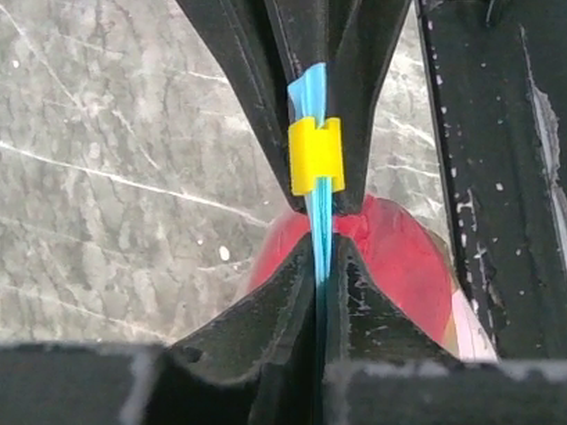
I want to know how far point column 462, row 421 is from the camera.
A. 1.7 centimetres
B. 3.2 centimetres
B
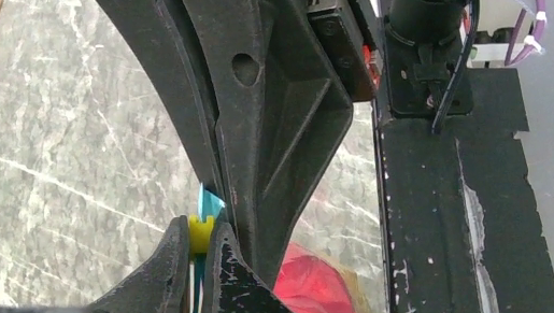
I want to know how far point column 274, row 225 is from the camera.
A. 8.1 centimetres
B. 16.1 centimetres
B
